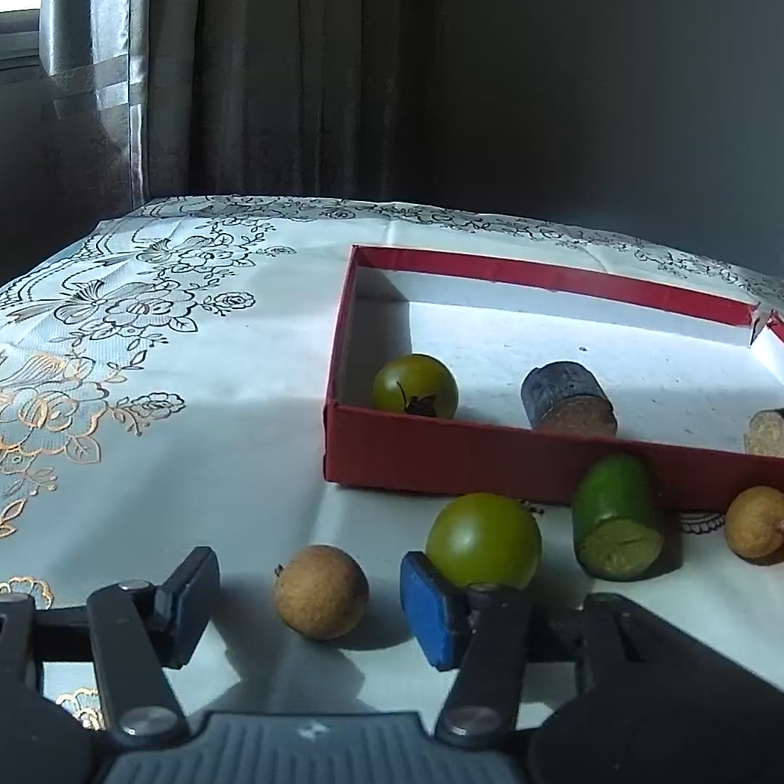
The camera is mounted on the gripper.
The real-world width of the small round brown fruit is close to 1.0 in.
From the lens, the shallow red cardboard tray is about 7.1 in away.
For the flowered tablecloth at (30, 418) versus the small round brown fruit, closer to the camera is the small round brown fruit.
